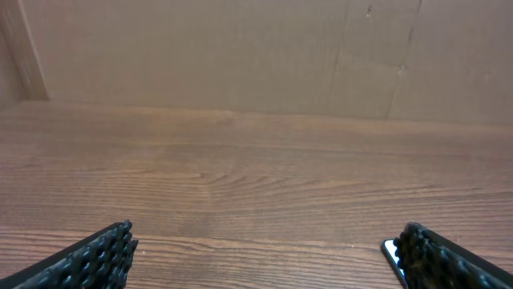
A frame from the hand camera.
* **the phone side-to-side offset relative to the gripper:** Right 5.7 in
* **the phone depth along approach from the fingertips:** 5.2 in
